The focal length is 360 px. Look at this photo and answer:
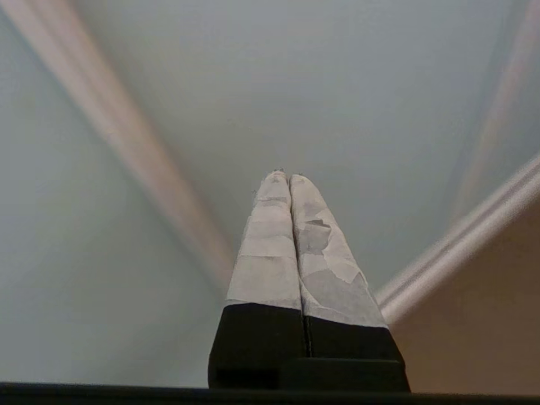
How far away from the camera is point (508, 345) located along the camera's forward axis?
0.810 metres

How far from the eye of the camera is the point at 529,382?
761mm

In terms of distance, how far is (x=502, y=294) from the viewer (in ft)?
2.886

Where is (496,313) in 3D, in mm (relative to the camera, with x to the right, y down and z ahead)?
(529, 260, 854)

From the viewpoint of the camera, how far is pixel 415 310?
0.889 meters

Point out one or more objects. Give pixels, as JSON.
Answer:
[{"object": "door panel", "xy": [32, 169]}, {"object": "pale frame strip", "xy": [133, 146]}]

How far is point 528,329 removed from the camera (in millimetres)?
823

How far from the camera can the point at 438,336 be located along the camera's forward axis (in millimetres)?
844

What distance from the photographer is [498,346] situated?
81.1 centimetres

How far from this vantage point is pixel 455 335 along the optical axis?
839 millimetres

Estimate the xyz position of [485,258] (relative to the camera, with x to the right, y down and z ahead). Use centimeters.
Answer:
(55.0, 14.4, 93.9)

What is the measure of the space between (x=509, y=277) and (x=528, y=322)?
0.367ft
